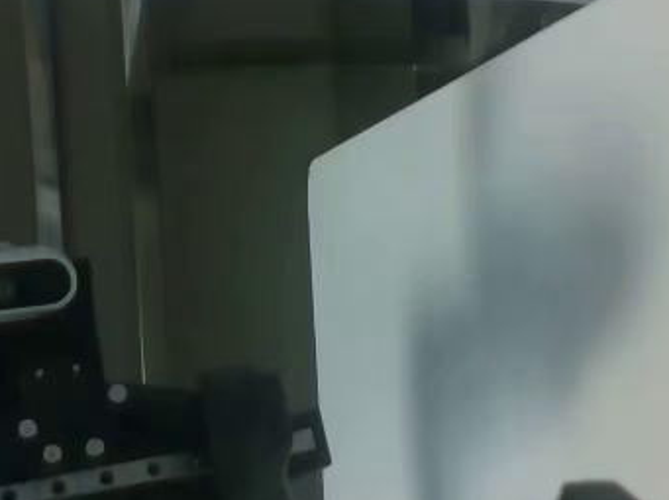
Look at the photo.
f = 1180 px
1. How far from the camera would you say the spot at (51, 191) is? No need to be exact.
Approx. 134 cm
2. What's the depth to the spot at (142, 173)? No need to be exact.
Approx. 137 cm
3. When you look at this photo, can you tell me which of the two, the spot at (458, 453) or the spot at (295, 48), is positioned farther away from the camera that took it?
The spot at (295, 48)
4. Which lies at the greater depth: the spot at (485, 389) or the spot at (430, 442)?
The spot at (430, 442)
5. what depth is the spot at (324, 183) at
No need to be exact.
Approx. 69 cm
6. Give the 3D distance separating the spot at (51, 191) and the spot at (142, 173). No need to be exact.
Approx. 11 cm
